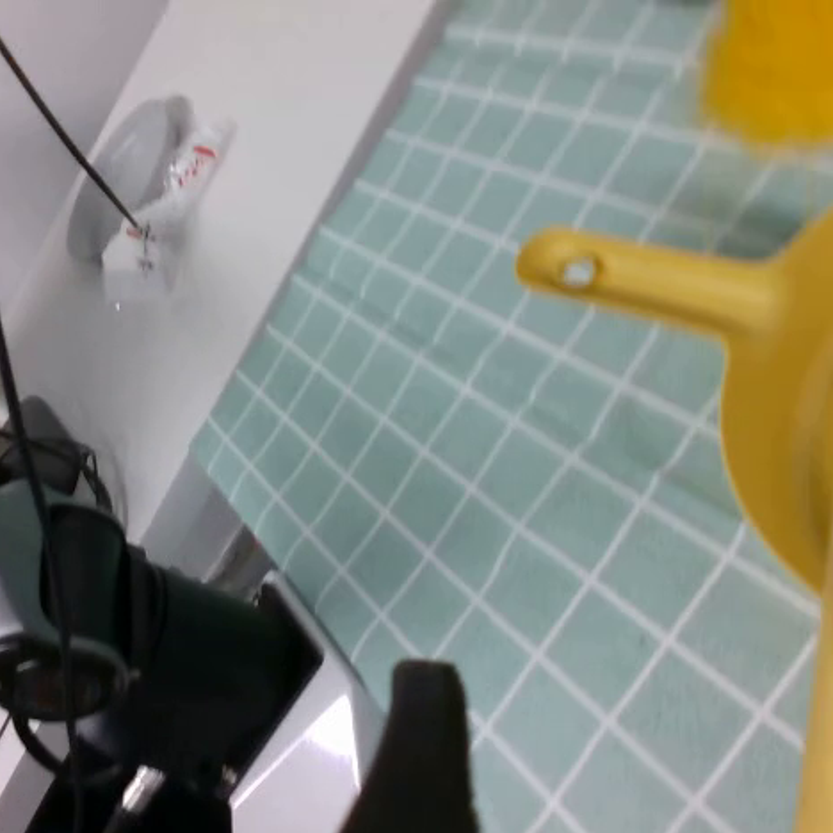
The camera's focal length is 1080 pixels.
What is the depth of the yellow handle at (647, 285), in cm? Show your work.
Actual size ≈ 2.6 cm
Endpoints: (643, 314), (654, 246)
Size in pixels = √((654 − 643)² + (314 − 246)²) = 69 px
Depth = focal length × actual size / size in pixels = 1080 × 2.6 / 69 = 40.7 cm
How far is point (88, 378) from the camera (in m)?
0.94
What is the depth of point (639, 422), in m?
0.46
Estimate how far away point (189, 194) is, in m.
0.90
